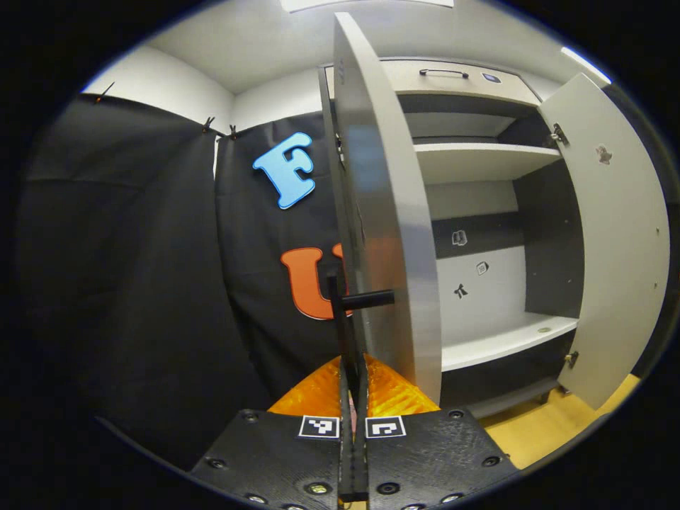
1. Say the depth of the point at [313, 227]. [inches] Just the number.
28.6
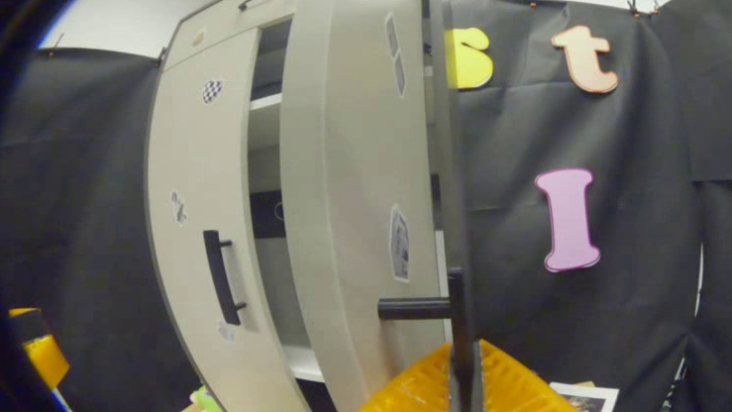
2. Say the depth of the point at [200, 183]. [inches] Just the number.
16.9
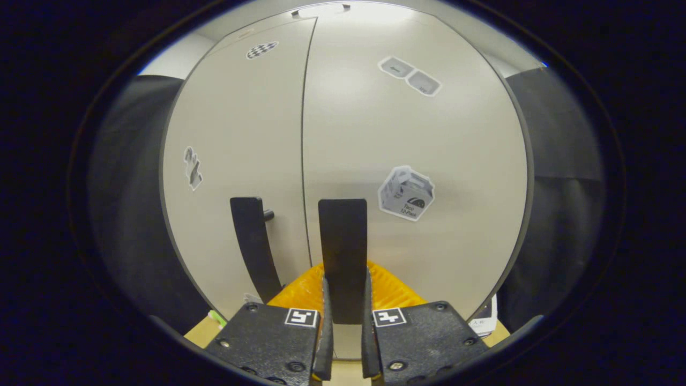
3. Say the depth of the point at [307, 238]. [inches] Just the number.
6.0
